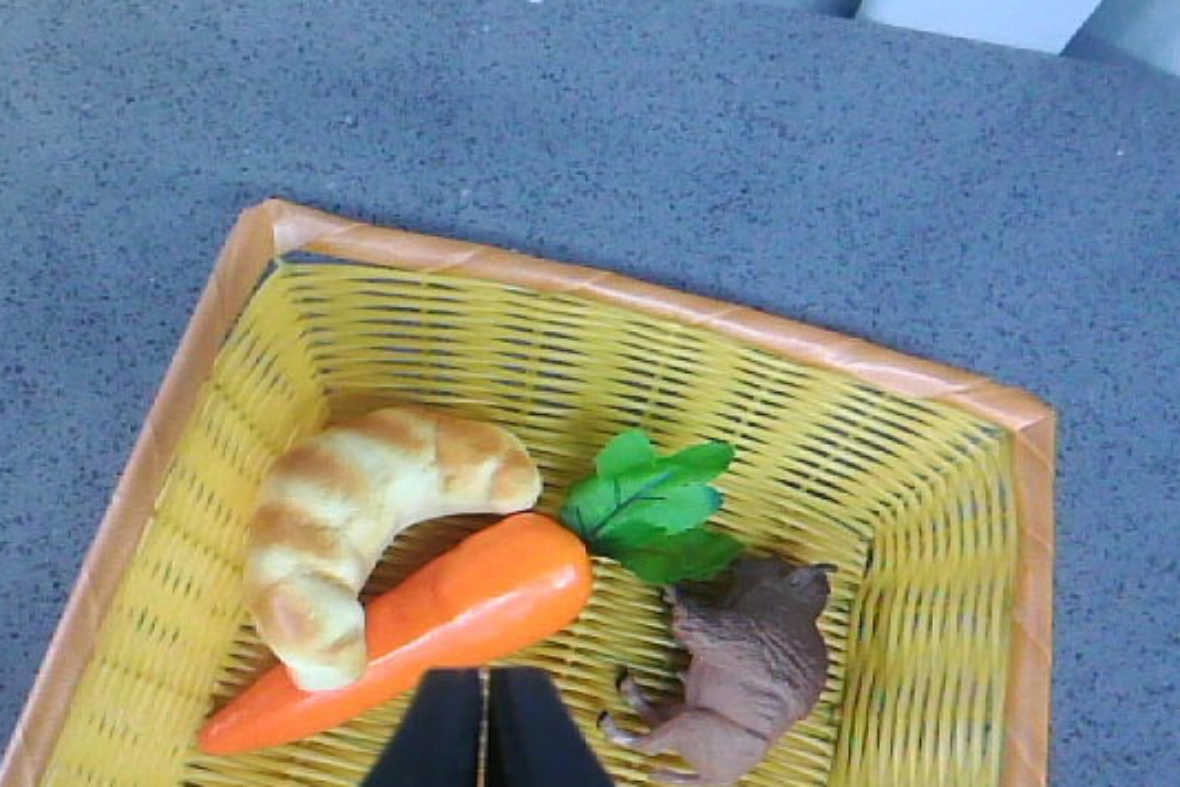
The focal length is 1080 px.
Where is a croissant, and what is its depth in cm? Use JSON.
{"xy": [398, 465], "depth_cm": 34.9}
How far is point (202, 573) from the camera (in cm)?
34.8
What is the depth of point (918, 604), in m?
0.366
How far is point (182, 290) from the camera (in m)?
0.421
